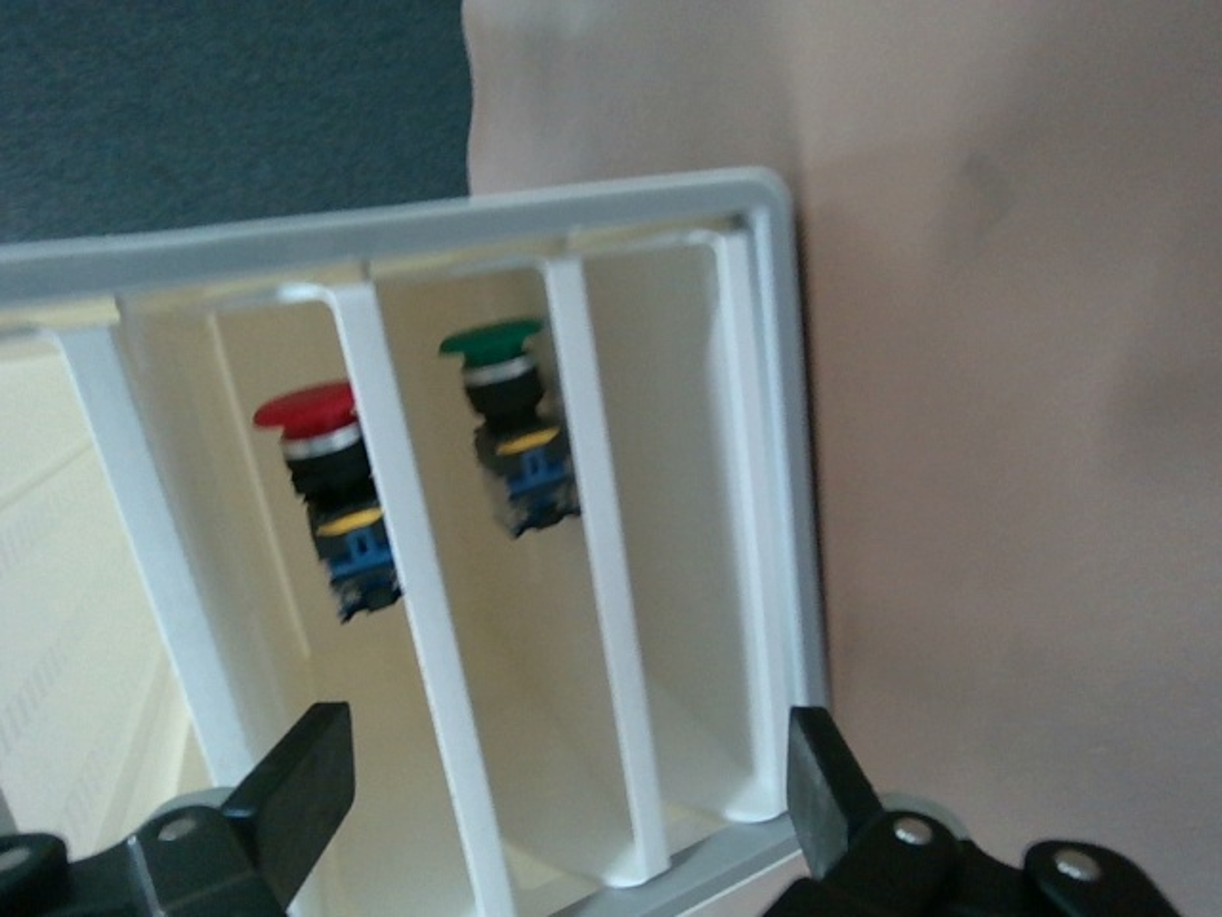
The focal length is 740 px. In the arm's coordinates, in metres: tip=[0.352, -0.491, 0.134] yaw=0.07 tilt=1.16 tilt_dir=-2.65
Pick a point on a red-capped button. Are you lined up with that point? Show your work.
Red-capped button: pixel (331, 491)
Spot straight below the gripper: (1010, 573)
Offset right in the image ≈ -0.130 m
Offset up in the image ≈ 0.010 m
Image right, in the arm's axes = (cos(yaw), sin(yaw)) = (cos(0.07), sin(0.07)) = (0.998, 0.070)
Image up, in the arm's axes = (-sin(yaw), cos(yaw)) = (-0.070, 0.998)
Move = offset right × image right + offset up × image up = -0.130 × (0.998, 0.070) + 0.010 × (-0.070, 0.998) = (-0.130, 0.001) m
New position = tip + move = (0.352, -0.491) + (-0.130, 0.001) = (0.222, -0.490) m
Length of the move = √((-0.130)² + 0.001²) = 0.130 m
Lined up (within 0.02 m)? 0.130 ≥ 0.02, so no
